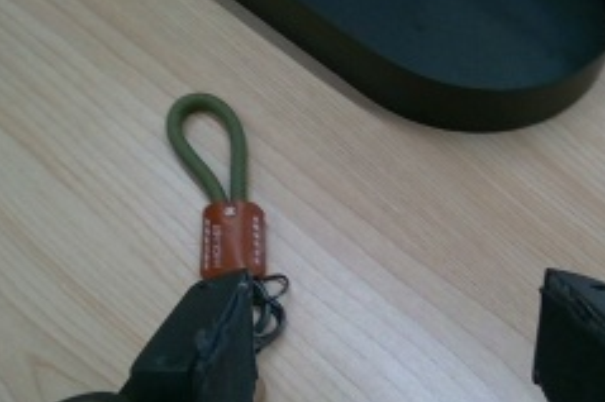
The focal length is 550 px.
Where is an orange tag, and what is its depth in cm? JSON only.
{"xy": [231, 241], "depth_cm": 21.9}
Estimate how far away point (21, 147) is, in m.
0.248
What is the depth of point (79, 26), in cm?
27.7
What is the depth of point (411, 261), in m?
0.231
